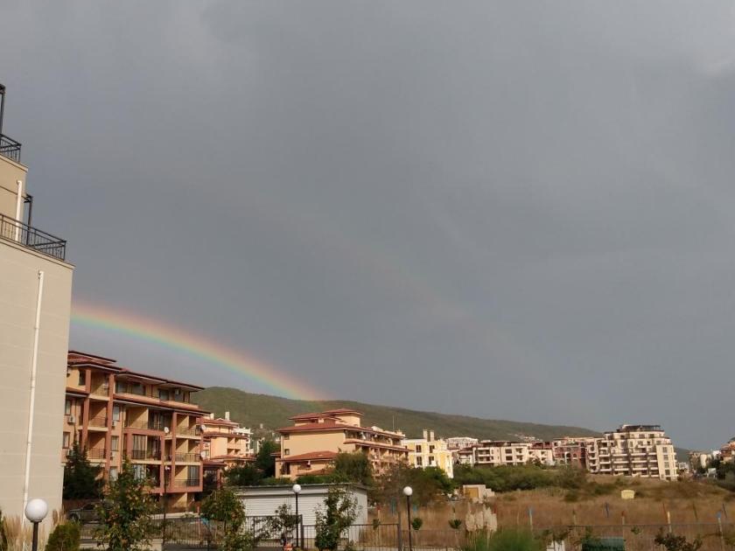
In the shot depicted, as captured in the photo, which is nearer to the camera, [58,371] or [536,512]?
[58,371]

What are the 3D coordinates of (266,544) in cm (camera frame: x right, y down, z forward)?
(-434, 1150, 3089)

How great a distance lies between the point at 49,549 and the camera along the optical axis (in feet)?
54.2

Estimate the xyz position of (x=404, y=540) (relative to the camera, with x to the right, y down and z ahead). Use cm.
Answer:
(160, 1155, 3175)

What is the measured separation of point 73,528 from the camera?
659 inches

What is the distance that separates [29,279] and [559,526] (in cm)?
2498

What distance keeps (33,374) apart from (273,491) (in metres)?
13.5

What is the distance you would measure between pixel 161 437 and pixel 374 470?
77.0ft

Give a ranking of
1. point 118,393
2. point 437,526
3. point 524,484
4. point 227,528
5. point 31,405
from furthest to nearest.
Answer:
point 524,484 → point 118,393 → point 437,526 → point 31,405 → point 227,528

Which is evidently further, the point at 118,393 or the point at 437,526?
the point at 118,393

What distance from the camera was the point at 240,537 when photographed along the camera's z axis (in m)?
16.3

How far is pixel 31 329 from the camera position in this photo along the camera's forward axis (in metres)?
19.9

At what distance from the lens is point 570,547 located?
29.4 meters

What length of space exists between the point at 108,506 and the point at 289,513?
17.1 meters

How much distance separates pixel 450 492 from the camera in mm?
69094

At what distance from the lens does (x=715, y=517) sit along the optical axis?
40.0 m

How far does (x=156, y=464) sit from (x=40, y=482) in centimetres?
4432

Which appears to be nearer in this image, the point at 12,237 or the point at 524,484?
the point at 12,237

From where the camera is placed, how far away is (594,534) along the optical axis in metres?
29.7

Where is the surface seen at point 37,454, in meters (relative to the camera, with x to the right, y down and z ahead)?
(-9.12, 4.93, 19.67)

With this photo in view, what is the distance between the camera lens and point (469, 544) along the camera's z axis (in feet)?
71.4

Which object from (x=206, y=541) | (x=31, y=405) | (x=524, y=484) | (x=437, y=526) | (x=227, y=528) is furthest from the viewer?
(x=524, y=484)

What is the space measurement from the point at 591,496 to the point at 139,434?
39302 mm
